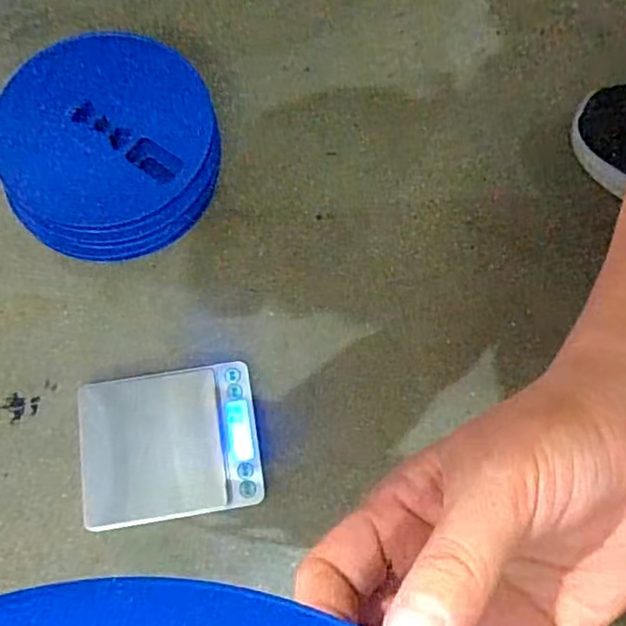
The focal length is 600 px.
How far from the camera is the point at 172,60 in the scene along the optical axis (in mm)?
504

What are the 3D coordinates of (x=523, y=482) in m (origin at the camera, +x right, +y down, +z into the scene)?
(0.058, 0.047, 0.166)

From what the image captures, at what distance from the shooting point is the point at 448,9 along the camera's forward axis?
566 millimetres

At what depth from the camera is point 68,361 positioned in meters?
0.463

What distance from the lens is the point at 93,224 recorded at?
48.3 centimetres

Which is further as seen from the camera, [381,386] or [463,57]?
[463,57]

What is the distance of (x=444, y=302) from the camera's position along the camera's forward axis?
48.7cm

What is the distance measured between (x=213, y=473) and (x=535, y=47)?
46.9cm

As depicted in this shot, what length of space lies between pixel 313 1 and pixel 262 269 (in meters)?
0.266

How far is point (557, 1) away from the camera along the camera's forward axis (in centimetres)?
57.0

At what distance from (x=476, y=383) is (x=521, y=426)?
0.953 ft

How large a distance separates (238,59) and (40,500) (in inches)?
15.87

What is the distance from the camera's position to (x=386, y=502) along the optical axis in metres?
0.191

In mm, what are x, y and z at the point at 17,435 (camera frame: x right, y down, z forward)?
(-220, 91, 449)

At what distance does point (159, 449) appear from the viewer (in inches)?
17.04

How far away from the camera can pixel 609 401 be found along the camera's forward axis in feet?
0.606

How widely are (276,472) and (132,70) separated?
342 millimetres

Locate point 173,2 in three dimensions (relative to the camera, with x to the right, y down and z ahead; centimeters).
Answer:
(-13.0, -29.0, 56.7)

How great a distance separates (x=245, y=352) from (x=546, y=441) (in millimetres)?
319

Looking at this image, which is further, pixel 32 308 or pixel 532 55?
pixel 532 55

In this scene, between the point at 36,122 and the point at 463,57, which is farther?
the point at 463,57
